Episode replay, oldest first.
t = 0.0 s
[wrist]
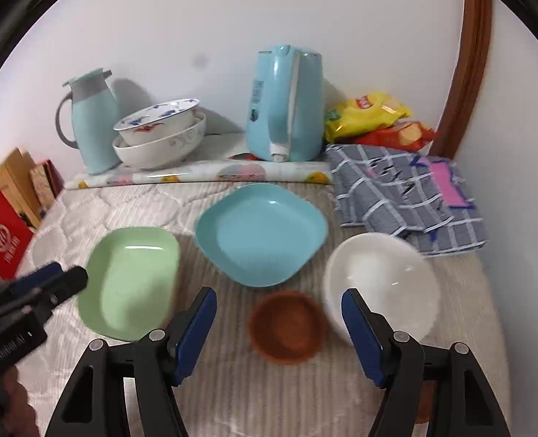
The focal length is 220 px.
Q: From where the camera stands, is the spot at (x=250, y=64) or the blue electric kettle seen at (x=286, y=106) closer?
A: The blue electric kettle seen at (x=286, y=106)
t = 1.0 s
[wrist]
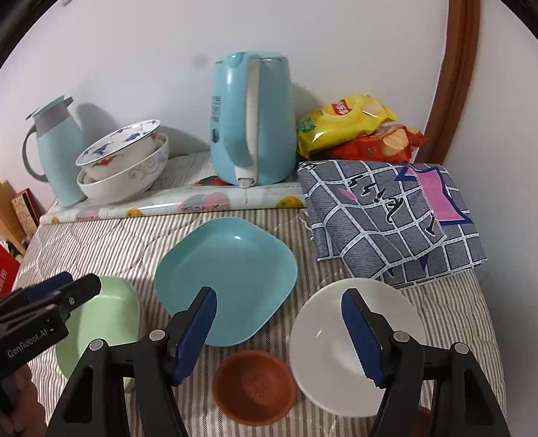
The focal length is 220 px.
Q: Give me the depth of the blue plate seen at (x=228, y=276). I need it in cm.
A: Approx. 25.1cm
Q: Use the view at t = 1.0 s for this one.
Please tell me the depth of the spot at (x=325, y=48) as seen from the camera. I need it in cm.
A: Approx. 32.8cm
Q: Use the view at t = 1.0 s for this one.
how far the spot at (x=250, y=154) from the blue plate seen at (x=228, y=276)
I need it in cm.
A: Approx. 15.1cm
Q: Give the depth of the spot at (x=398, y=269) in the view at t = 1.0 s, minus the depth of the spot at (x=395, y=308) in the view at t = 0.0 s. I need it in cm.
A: 4.2cm
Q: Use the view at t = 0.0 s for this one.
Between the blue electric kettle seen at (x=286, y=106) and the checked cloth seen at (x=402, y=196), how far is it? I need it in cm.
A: Approx. 21.0cm
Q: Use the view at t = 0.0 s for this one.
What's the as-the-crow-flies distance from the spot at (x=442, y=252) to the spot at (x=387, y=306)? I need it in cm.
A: Approx. 15.7cm
